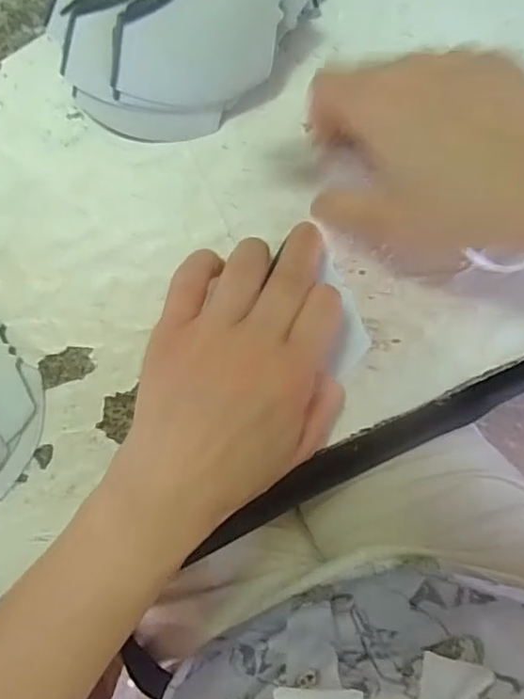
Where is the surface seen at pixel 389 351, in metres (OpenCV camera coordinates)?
(0.064, 0.000, 0.317)

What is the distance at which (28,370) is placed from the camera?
31.3 centimetres

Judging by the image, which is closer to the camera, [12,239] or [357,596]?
[12,239]

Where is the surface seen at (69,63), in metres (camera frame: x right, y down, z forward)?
(-0.093, -0.138, 0.273)

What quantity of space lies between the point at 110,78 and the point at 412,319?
19.0cm

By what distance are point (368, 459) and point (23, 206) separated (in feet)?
0.985

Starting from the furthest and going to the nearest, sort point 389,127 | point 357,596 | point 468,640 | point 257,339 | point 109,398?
point 357,596
point 109,398
point 468,640
point 257,339
point 389,127

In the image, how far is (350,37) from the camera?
29.6 cm

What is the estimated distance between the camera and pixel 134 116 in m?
0.286

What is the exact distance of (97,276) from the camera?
12.20 inches

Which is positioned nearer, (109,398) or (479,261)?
(479,261)

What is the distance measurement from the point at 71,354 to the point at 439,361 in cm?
19.1

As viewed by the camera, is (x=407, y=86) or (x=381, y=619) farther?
(x=381, y=619)

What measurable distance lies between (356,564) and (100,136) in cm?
34.5

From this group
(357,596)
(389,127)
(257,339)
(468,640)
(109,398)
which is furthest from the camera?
(357,596)

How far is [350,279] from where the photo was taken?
311 millimetres

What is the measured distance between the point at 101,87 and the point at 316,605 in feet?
0.992

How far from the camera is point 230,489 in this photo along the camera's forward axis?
0.266 m

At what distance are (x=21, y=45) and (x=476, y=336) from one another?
0.917 ft

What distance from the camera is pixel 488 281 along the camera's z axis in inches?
12.07

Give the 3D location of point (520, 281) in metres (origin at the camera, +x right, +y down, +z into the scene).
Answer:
(0.126, -0.034, 0.309)

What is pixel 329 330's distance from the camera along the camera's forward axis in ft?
0.902

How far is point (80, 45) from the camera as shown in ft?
0.874
